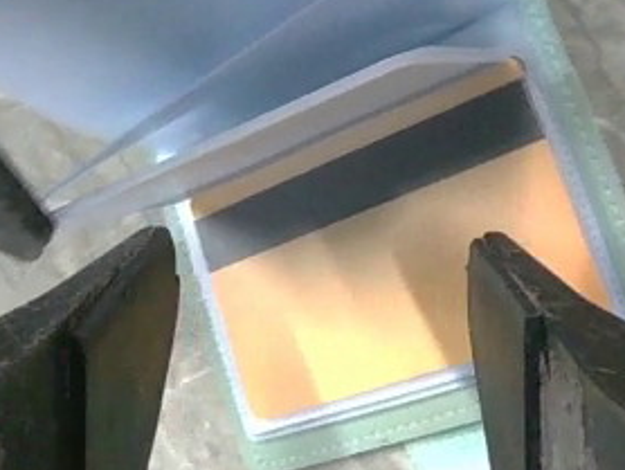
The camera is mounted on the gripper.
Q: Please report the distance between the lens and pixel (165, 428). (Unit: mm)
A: 228
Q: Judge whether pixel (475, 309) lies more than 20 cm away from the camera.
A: No
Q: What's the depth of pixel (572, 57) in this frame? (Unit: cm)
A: 17.0
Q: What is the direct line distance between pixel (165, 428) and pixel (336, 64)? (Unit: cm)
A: 10.3
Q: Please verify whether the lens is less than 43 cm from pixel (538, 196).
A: Yes
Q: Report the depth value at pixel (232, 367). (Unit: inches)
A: 8.5
